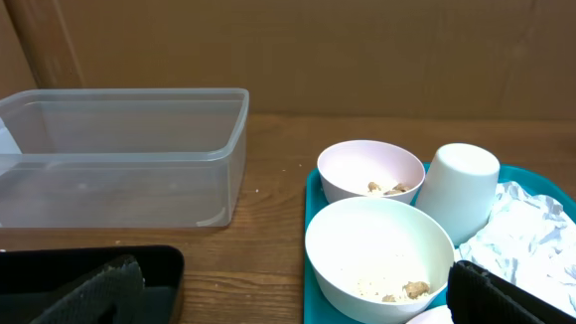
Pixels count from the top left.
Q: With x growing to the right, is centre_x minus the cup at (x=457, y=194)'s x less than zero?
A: Yes.
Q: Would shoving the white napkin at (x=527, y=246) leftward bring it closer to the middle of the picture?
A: Yes.
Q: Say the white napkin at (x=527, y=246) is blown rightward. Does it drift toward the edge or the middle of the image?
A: The edge.
